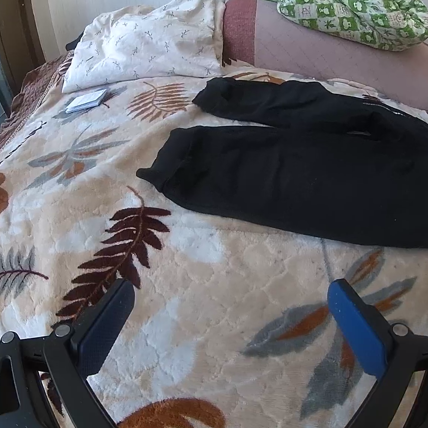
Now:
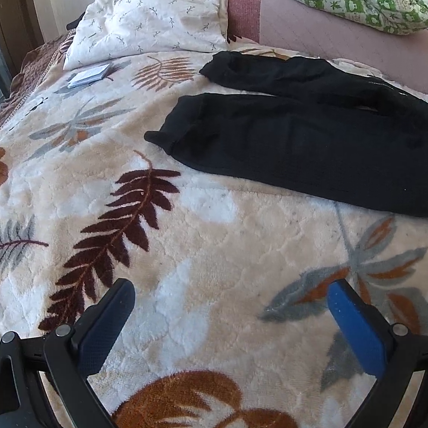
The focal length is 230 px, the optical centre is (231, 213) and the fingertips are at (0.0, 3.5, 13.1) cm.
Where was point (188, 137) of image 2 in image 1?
[178, 174]
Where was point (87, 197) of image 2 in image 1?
[84, 234]
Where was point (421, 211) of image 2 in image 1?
[411, 240]
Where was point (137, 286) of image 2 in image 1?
[130, 321]
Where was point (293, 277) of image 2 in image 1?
[275, 314]
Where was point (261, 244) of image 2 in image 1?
[246, 283]
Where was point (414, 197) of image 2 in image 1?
[403, 228]
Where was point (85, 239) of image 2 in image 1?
[82, 275]
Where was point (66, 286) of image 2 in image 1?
[66, 317]
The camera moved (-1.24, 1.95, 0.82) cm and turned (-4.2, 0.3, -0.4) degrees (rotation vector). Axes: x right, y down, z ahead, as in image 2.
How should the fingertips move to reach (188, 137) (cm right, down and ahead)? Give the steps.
Match in image 1: (178, 174)
Lens distortion: too large to triangulate
Estimated depth ~ 21.5 cm
Right of the camera ~ -4.2 cm
Down from the camera ~ -7.5 cm
Offset = (right, down, depth) - fingertips = (-4.2, -7.5, 21.5) - (0.0, 3.5, 13.1) = (-4.2, -11.0, 8.4) cm
Between the fingers? no
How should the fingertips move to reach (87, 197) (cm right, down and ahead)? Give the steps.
Match in image 1: (84, 234)
Lens distortion: too large to triangulate
Estimated depth ~ 17.9 cm
Right of the camera ~ -13.0 cm
Down from the camera ~ -1.4 cm
Offset = (right, down, depth) - fingertips = (-13.0, -1.4, 17.9) - (0.0, 3.5, 13.1) = (-13.0, -4.9, 4.8) cm
Between the fingers? no
